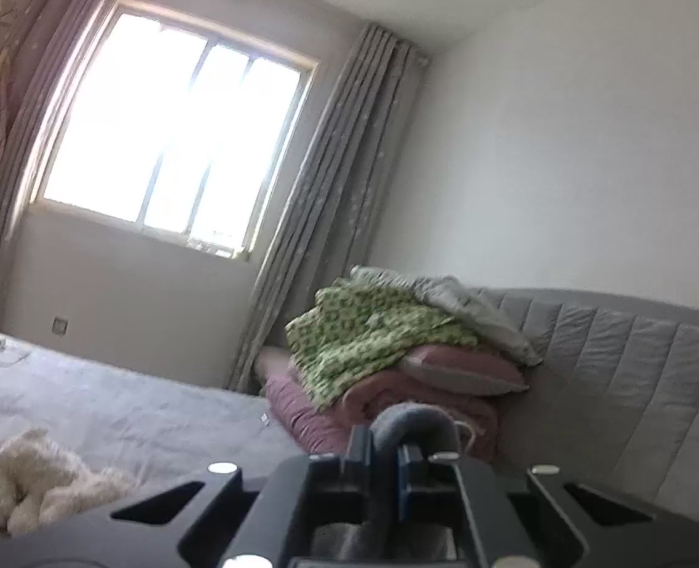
1. How far away from the viewer does the surface at (281, 326) sit?
A. 451 cm
B. 822 cm
C. 248 cm
C. 248 cm
2. Depth check: is the surface at (508, 9) in front of the surface at (373, 163) from the camera's point of view?
A. Yes
B. No
A. Yes
3. Pick the farther one: the surface at (329, 59) or the surface at (293, 409).
A. the surface at (329, 59)
B. the surface at (293, 409)
A. the surface at (329, 59)
4. From this vantage point, how far off is the surface at (514, 433)?
A. 176 cm
B. 82 cm
C. 120 cm
D. 56 cm
C. 120 cm
5. What's the camera depth reading for the surface at (100, 300)?
A. 126 cm
B. 216 cm
B. 216 cm
6. Find the real distance, not the image one, between the surface at (293, 409) and the surface at (373, 163).
A. 120 cm
B. 275 cm
C. 182 cm
C. 182 cm
